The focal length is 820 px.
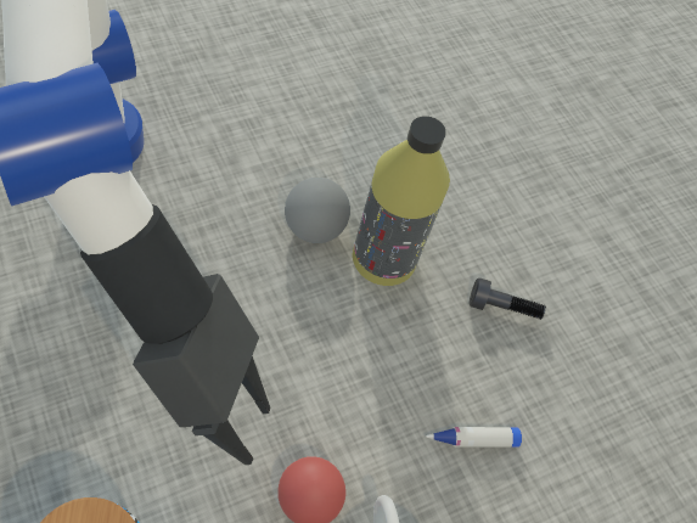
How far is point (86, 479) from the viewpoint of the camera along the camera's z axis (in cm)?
68.9

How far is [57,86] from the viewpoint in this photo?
44.3cm

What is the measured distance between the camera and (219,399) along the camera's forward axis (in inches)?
21.06

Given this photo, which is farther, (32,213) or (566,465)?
(32,213)

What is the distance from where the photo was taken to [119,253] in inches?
18.92

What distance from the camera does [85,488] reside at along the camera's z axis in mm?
685

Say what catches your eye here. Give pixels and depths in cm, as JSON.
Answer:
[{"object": "bottle", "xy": [402, 204], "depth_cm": 71.5}, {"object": "ball", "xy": [318, 209], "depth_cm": 79.4}, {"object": "bolt", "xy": [502, 301], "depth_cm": 81.7}]

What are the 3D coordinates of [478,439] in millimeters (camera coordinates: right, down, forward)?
(116, 159, 743)

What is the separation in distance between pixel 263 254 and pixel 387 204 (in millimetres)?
166

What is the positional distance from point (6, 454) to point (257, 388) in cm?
24.8

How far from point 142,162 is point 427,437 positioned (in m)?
0.413

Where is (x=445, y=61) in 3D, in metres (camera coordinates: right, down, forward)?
(0.119, -0.246, 1.012)

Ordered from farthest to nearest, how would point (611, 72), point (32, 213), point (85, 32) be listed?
point (611, 72) > point (32, 213) > point (85, 32)

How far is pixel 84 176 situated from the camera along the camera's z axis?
18.00 inches

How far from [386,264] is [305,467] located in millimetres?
221

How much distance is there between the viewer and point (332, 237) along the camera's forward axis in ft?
2.684

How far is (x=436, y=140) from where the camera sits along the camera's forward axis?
0.674 m

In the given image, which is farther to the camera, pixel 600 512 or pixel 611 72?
pixel 611 72
